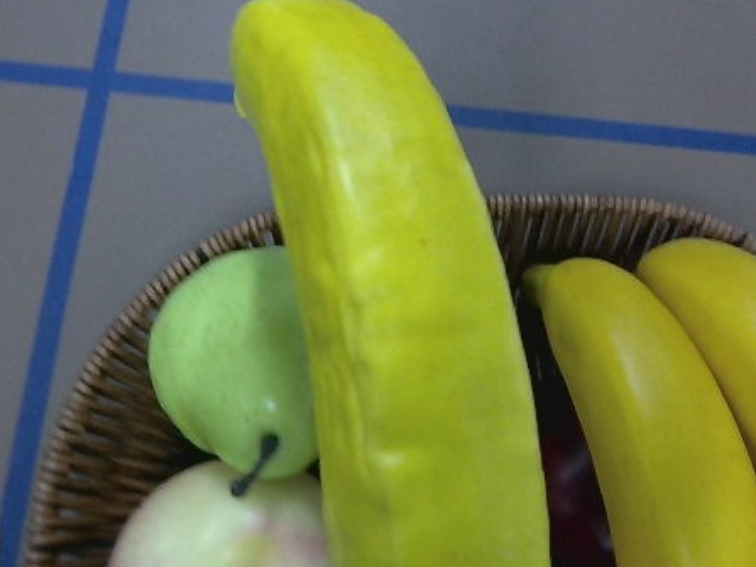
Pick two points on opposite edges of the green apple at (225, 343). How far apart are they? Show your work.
Actual size ≈ 7.0 cm
Edge pixels: (215, 259), (241, 471)
Size in pixels = √((241 - 215)² + (471 - 259)²) = 214 px
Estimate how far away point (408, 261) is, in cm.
11.7
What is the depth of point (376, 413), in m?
0.12
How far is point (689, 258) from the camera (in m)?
0.25
